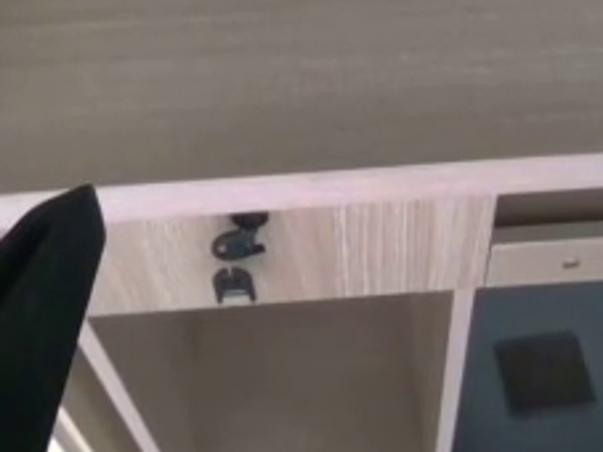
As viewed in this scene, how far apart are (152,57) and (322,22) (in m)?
0.10

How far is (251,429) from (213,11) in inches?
23.34

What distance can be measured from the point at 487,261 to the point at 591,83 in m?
0.13

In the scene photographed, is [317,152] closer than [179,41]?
Yes

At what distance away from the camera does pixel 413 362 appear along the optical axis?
103.8cm

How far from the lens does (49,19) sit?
552 mm

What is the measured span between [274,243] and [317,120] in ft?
0.28

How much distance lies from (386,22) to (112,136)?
0.587 ft

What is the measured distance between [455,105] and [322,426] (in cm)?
60.6

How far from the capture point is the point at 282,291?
567 millimetres

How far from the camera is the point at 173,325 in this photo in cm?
91.9

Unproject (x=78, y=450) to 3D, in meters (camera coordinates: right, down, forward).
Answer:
(-0.189, 0.192, 0.746)

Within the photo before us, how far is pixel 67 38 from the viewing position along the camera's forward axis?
54.0 cm

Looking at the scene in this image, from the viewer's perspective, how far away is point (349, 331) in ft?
3.56

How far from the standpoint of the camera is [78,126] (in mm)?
493

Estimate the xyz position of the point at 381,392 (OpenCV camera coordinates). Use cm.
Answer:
(9.6, 20.0, 102.8)

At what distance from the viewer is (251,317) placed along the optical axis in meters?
1.10

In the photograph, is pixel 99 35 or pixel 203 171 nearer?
pixel 203 171

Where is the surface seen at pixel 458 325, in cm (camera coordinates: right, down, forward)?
(12.0, 7.7, 65.4)

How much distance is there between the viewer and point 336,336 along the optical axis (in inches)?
42.51
